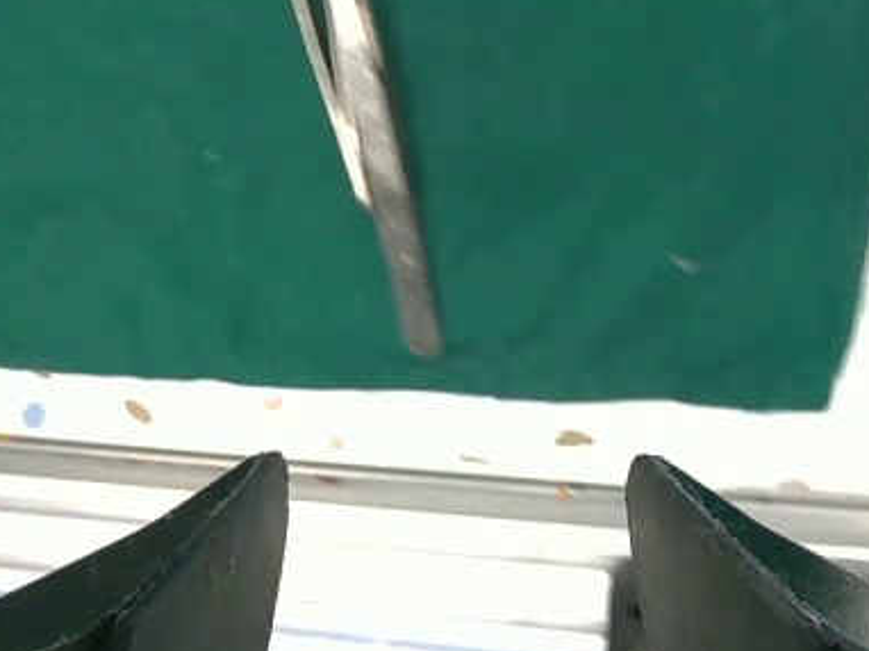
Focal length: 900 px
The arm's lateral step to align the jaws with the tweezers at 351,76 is 2.7 cm left.
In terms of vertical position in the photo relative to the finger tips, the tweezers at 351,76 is further up.
